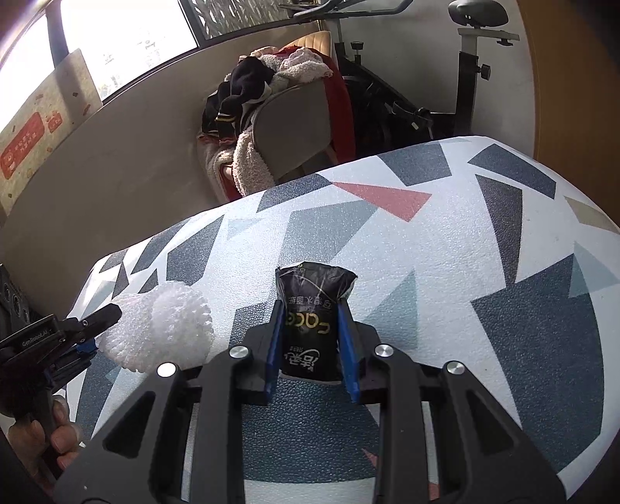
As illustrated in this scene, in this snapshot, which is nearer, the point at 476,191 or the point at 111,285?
the point at 476,191

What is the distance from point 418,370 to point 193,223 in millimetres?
397

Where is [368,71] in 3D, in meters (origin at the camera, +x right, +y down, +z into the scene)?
(0.239, -0.726, 0.758)

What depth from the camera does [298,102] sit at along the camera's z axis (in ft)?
2.00

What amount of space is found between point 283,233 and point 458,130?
756 millimetres

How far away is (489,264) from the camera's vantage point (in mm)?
140

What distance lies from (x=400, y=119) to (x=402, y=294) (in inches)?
29.36

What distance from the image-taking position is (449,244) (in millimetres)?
169

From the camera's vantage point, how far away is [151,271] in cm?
30.8

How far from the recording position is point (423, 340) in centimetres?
12.5

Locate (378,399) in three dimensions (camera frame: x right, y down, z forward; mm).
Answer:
(23, 50, 65)

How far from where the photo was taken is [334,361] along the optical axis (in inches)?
4.13

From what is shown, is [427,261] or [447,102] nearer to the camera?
[427,261]

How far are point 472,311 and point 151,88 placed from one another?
125.1 centimetres

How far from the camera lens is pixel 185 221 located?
0.40 m

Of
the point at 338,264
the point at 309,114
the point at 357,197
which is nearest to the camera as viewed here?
the point at 338,264

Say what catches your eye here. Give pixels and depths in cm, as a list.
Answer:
- black drink carton (314,310): 11.2 cm
- exercise bike (465,78): 47.6 cm
- table (484,232): 16.2 cm
- sleeve (167,330): 11.0 cm

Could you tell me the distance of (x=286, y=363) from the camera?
10.7 cm
